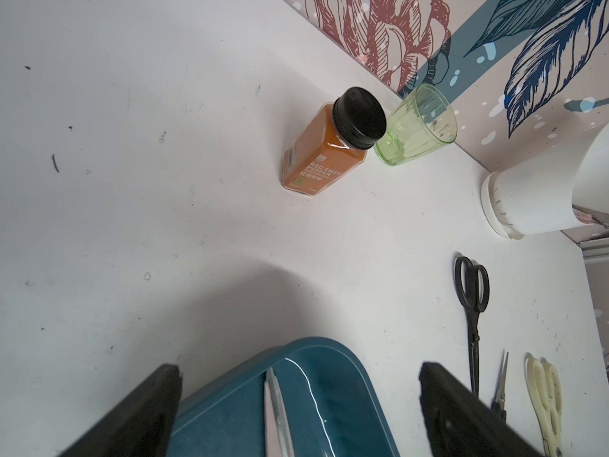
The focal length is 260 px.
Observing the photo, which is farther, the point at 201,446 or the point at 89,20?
the point at 89,20

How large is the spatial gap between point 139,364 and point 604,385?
0.807m

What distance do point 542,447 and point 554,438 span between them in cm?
2.2

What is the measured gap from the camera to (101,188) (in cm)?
19.5

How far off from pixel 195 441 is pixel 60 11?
1.084ft

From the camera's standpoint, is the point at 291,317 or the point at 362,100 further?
the point at 291,317

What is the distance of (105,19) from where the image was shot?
8.92 inches

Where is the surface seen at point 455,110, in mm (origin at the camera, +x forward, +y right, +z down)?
(478, 274, -201)

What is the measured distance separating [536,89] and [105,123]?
598 mm

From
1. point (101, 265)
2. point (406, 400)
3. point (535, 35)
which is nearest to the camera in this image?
point (101, 265)

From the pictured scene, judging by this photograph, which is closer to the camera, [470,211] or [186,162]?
[186,162]

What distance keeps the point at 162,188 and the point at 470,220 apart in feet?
1.479

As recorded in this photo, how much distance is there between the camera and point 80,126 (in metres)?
0.197

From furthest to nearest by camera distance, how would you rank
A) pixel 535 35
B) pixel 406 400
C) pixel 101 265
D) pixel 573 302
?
1. pixel 573 302
2. pixel 535 35
3. pixel 406 400
4. pixel 101 265

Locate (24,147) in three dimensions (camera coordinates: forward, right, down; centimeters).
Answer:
(17.8, -19.3, -5.3)

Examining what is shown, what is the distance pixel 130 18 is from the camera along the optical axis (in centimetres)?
23.8

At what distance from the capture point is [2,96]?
0.179m

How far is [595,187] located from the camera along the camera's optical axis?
0.406m

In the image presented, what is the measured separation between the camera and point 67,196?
0.183 metres

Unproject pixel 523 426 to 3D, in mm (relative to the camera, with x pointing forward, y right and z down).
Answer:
(371, 302, 256)

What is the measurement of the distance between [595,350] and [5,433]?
0.874m

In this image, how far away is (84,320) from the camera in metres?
0.172

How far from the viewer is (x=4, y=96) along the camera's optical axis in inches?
7.06
